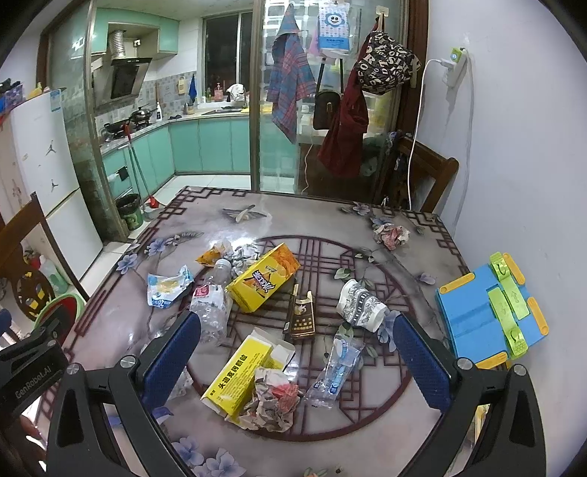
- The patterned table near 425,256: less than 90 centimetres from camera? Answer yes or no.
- yes
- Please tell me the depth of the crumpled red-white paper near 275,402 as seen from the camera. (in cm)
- 21.0 centimetres
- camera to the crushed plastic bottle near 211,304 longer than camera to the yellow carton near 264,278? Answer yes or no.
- no
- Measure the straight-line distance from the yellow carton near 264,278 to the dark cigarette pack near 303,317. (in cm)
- 9.2 centimetres
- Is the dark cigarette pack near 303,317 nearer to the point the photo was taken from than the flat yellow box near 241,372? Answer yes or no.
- no
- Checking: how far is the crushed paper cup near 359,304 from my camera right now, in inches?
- 14.1 inches
